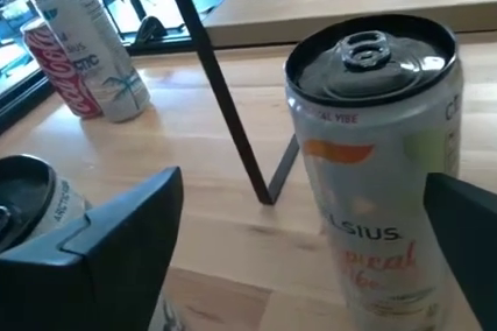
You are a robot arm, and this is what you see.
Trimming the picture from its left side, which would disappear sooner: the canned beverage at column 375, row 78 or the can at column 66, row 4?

the can

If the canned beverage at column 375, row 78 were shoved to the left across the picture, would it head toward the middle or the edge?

the middle

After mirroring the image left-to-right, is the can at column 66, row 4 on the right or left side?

right

